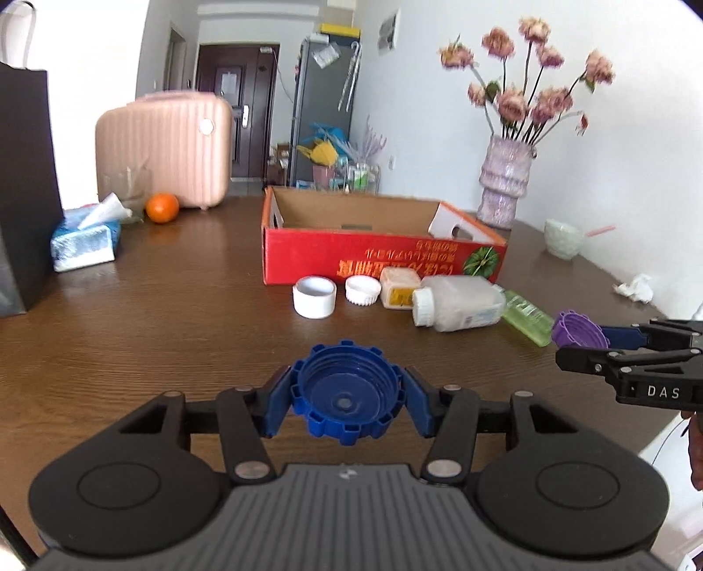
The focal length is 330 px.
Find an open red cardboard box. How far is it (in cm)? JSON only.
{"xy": [382, 259], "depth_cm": 39.0}
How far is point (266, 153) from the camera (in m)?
4.43
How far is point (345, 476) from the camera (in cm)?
5.7
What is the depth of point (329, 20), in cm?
276.3
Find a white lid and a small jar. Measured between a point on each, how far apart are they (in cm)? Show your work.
White lid: pixel (363, 290), depth ≈ 37.2 cm
Small jar: pixel (397, 287), depth ≈ 35.5 cm
Difference in the image plane ≈ 3.7 cm
Depth difference = 37.2 - 35.5 = 1.7 cm
Straight-line distance = √(difference in the image plane² + depth difference²) = √(3.7² + 1.7²) = 4.1 cm
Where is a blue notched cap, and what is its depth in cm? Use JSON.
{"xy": [345, 395], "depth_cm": 14.1}
